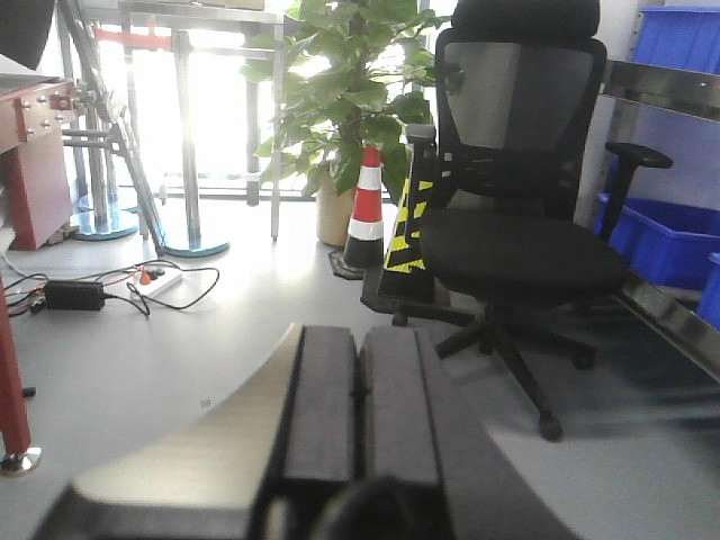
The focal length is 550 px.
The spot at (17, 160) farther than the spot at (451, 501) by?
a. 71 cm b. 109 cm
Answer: b
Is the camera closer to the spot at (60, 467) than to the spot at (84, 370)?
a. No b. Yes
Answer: b
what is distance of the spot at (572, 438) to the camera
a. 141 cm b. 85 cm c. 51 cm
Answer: a
